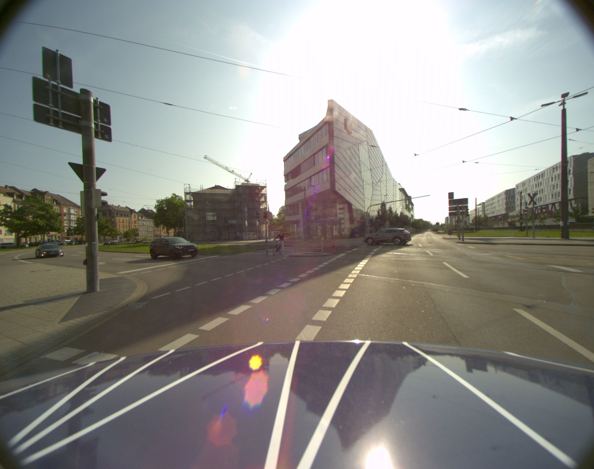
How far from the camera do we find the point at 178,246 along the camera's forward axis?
15401 mm

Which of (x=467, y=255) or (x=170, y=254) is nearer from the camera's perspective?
(x=467, y=255)

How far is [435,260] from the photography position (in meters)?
10.3

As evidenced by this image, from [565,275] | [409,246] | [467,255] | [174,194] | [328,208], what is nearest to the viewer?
[565,275]

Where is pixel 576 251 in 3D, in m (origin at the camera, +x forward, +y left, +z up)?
(11.31, -15.06, -0.82)

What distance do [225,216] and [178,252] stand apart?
1635 inches

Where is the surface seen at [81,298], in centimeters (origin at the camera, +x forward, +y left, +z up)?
(625, 649, -185)

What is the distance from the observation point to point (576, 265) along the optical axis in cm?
769

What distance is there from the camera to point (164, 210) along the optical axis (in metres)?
73.8

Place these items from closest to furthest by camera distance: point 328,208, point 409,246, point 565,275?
point 565,275
point 409,246
point 328,208

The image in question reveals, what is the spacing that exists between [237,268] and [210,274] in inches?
58.9

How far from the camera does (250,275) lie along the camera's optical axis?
28.7 ft

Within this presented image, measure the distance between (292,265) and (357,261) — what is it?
3433mm

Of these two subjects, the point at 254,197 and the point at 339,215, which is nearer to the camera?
the point at 339,215

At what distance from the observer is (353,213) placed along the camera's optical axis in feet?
127

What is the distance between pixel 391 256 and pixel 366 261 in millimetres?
2530

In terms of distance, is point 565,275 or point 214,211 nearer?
point 565,275

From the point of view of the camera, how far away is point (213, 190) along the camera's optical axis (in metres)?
57.2

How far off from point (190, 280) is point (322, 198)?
1454 inches

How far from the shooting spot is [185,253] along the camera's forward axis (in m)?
15.6

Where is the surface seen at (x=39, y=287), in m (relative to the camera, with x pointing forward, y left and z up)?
(7.73, 9.58, -1.88)

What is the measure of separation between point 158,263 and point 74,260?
494 inches

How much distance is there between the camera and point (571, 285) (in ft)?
17.2
